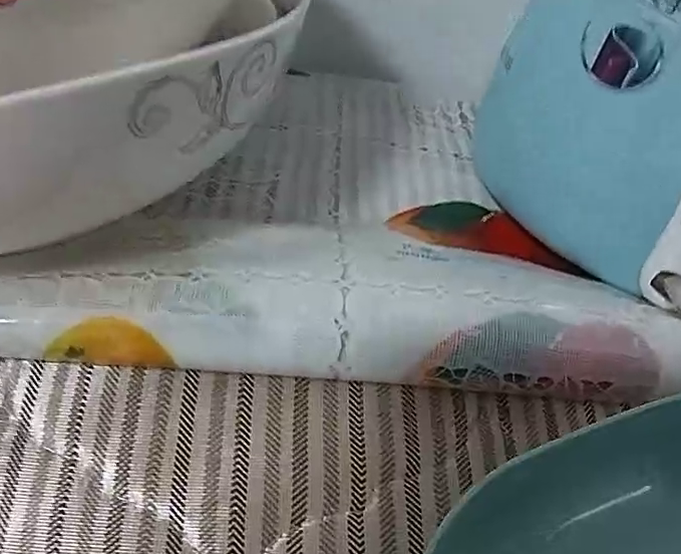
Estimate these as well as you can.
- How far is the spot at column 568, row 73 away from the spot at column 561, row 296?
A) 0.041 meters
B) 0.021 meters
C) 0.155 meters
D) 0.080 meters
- D
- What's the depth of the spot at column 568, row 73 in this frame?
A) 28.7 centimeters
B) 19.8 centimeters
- B
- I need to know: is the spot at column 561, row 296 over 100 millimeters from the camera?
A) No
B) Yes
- B
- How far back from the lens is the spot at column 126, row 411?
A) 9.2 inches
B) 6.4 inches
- B
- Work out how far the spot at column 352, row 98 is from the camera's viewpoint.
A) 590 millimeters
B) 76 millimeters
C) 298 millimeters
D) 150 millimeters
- C
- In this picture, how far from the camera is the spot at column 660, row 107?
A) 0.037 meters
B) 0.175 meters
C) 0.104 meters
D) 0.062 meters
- B
